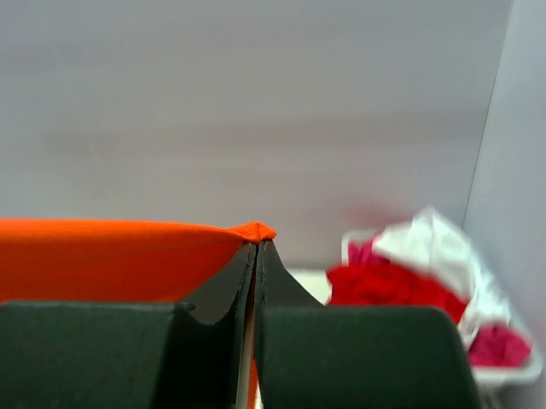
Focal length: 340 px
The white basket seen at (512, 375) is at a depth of 0.44 m.
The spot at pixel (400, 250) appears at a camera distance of 0.62 m.
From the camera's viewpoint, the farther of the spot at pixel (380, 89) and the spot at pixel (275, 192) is the spot at pixel (275, 192).
